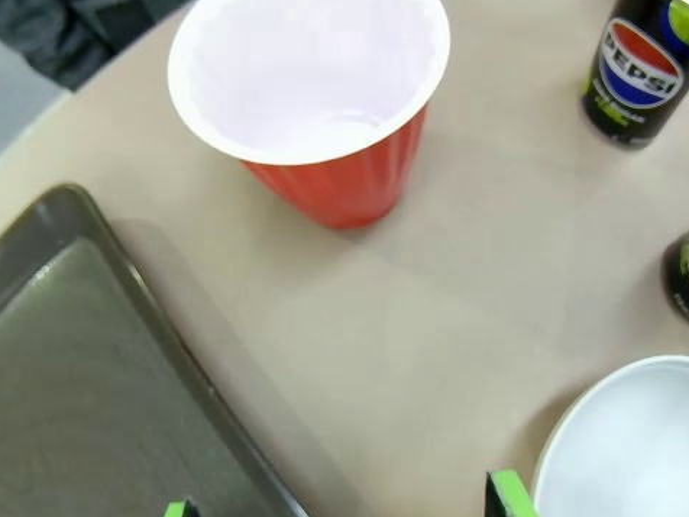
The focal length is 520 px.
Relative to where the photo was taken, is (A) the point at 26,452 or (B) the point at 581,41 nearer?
(A) the point at 26,452

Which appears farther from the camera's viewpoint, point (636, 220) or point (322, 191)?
point (636, 220)

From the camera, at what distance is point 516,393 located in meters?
0.24

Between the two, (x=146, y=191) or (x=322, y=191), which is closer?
(x=322, y=191)

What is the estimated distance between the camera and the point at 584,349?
9.74 inches

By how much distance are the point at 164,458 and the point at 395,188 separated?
167 mm

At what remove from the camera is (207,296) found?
0.828 feet

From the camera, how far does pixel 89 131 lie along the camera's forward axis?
0.28 meters

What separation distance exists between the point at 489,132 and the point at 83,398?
257 mm

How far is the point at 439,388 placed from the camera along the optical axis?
0.793 ft

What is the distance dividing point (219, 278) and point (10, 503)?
0.553ft

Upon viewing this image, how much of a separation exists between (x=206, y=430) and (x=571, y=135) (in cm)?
25.4

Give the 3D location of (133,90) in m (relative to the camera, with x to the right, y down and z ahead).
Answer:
(-0.124, -0.103, 0.288)

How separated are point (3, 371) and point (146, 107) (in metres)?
0.17

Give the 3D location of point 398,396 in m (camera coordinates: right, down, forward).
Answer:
(0.026, 0.064, 0.241)

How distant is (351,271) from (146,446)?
13.0 centimetres

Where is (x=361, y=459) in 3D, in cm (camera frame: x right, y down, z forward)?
(0.9, 9.3, 23.2)

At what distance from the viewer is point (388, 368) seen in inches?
9.61

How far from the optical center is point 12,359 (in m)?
0.24

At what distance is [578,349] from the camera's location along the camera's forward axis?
0.811 feet

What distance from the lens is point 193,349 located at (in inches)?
9.62
